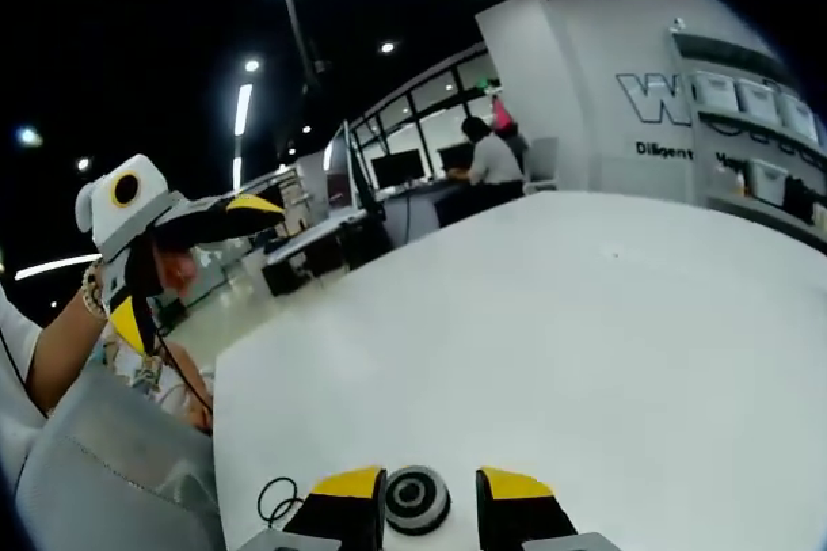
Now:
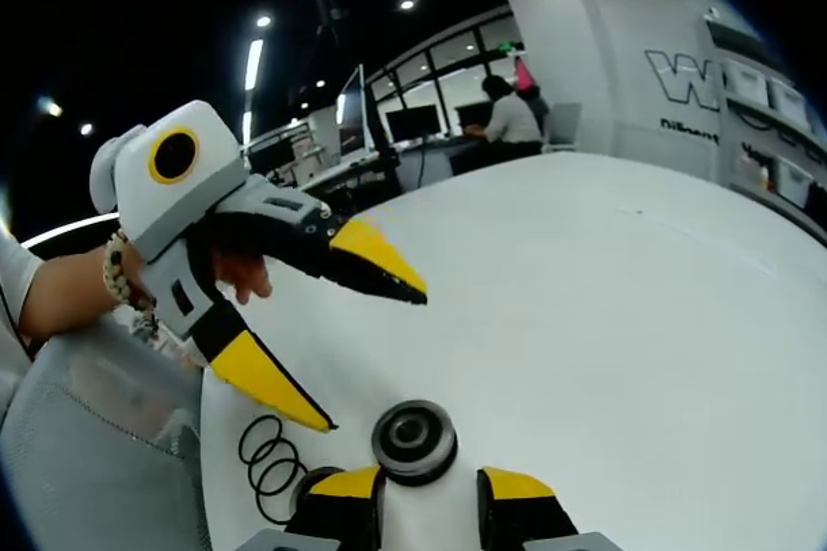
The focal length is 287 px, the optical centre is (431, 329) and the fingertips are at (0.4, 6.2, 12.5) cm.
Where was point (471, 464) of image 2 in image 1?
[465, 511]
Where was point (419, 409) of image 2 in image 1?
[417, 474]
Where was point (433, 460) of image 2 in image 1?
[431, 513]
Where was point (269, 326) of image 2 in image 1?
[272, 384]
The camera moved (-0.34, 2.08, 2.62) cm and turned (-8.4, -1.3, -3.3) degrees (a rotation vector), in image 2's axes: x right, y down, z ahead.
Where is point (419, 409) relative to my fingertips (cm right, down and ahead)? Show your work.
Same point in image 1: (417, 474)
Lens distortion: too large to triangulate
Depth ≈ 14.1 cm
Right of the camera = (x - centre x) · depth / focal length = (419 - 431) · 14.1 / 287 = -0.6 cm
Down from the camera = (y - centre y) · depth / focal length = (409 - 329) · 14.1 / 287 = 3.9 cm
From the fingertips = (right, down, depth) - fingertips = (-0.6, 3.9, 14.1) - (0.4, 6.2, 12.5) = (-1.0, -2.3, 1.6) cm
Would closing now pinch that exact spot? no
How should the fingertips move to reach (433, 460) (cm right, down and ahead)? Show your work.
Same point in image 1: (431, 513)
Lens distortion: too large to triangulate
Depth ≈ 11.9 cm
Right of the camera ≈ 0.1 cm
Down from the camera ≈ 5.8 cm
From the fingertips = (right, down, depth) - fingertips = (0.1, 5.8, 11.9) - (0.4, 6.2, 12.5) = (-0.3, -0.4, -0.6) cm
Would closing now pinch that exact spot? yes
